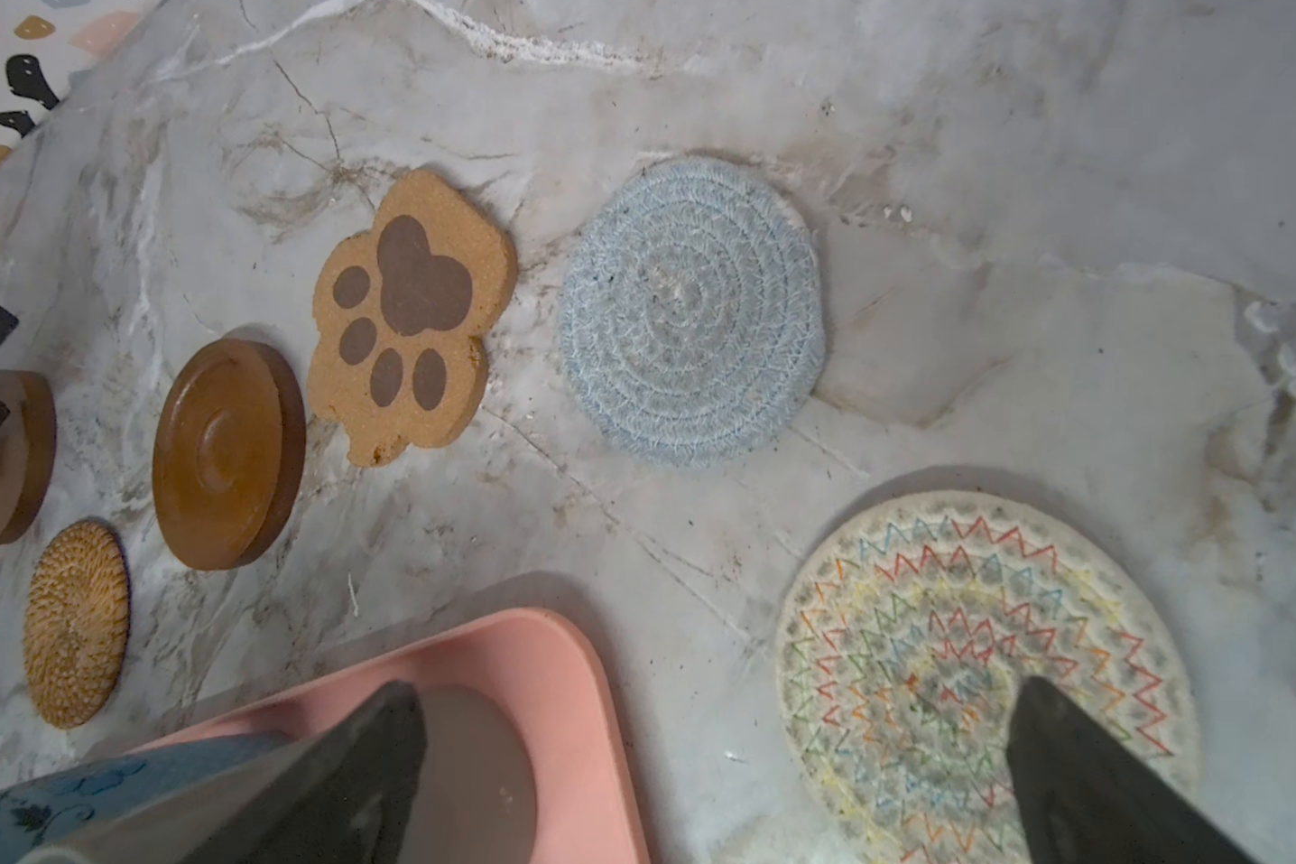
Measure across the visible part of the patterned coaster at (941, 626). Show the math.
Actual span ≈ 10.5 cm
Opposite edges: (825, 812), (1121, 568)
Apparent span = √((1121 − 825)² + (812 − 568)²) = 384 px
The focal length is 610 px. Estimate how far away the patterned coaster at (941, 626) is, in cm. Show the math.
Distance from the camera = focal length × actual span / apparent span = 610 × 10.5 / 384 = 16.7 cm
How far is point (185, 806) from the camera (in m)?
0.156
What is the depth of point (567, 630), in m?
0.211
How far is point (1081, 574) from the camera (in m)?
0.159
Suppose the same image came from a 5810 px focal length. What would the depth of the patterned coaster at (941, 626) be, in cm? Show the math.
Distance from the camera = focal length × actual span / apparent span = 5810 × 10.5 / 384 = 158.9 cm
